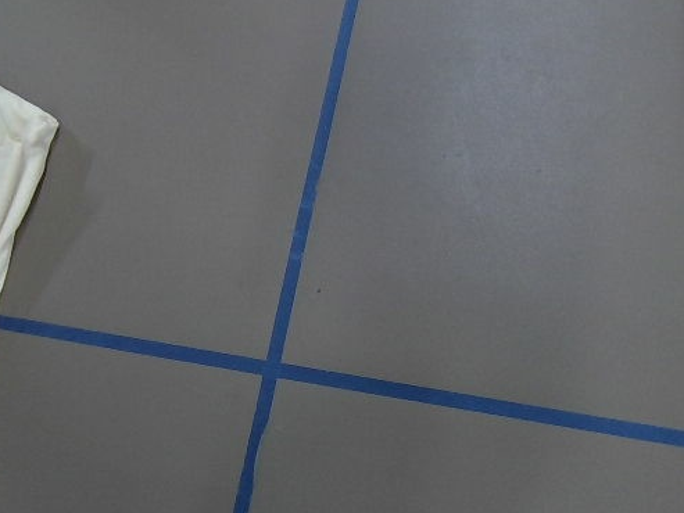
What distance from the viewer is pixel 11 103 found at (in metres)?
0.50

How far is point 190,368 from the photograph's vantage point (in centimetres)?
43.2

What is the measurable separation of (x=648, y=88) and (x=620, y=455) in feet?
0.84

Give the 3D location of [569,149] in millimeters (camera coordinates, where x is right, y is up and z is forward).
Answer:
(160, 76, 447)

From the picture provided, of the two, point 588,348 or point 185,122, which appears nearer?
point 588,348

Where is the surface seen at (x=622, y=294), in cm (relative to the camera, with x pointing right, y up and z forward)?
(18.5, -2.5, 41.7)

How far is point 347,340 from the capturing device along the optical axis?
42.6 cm

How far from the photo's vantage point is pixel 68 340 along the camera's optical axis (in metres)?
0.45

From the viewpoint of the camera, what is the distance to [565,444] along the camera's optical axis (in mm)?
395

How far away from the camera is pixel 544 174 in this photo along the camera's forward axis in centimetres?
44.4

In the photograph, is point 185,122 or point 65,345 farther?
point 185,122

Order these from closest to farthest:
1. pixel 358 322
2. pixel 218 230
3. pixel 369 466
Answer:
pixel 369 466, pixel 358 322, pixel 218 230

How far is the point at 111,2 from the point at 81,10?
0.083 feet

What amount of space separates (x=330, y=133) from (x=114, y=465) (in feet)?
0.88

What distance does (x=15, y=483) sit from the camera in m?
0.42

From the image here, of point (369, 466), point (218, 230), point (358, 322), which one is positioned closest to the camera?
point (369, 466)

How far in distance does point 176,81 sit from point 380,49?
15.6 centimetres

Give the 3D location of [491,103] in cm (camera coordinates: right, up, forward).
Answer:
(10.8, 11.1, 46.2)

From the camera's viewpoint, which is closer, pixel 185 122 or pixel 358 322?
pixel 358 322

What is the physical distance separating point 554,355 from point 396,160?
17.3 cm

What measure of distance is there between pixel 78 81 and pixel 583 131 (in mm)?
379

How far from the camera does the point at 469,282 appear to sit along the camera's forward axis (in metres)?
0.43

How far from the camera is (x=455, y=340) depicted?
419mm
